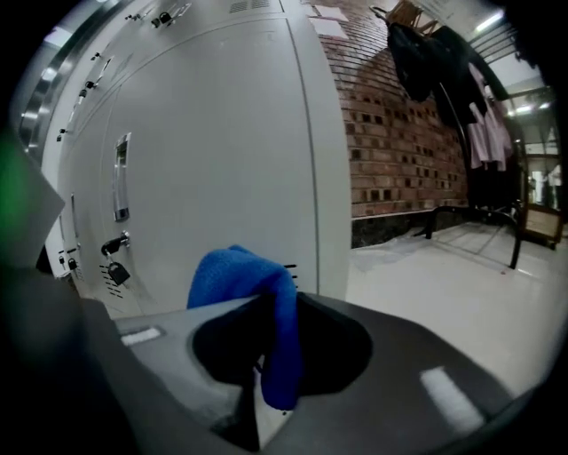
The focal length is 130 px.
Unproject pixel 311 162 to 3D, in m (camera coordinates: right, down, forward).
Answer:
(0.022, -0.054, 0.105)

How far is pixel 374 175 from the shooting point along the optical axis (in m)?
0.52

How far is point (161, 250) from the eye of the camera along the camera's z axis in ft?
0.37

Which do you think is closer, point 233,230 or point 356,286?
point 233,230

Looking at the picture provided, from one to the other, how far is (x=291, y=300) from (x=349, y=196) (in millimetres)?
102

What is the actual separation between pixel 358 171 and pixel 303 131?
0.54 m

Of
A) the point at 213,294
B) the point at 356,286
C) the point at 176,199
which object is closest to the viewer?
the point at 213,294

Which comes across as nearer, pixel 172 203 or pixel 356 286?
pixel 172 203

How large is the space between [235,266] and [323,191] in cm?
9.3

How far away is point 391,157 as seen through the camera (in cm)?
49.9

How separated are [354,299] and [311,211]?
0.29 m

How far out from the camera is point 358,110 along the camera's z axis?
1.517ft

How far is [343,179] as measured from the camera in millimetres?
110

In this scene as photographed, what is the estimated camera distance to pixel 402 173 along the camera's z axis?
0.51 m

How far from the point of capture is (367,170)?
1.686 ft

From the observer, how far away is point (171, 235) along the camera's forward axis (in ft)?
0.37

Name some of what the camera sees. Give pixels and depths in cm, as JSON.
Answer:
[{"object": "cloth", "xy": [245, 275], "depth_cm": 9.4}]

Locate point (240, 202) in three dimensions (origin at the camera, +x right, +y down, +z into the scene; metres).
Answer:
(-0.037, -0.021, 0.110)
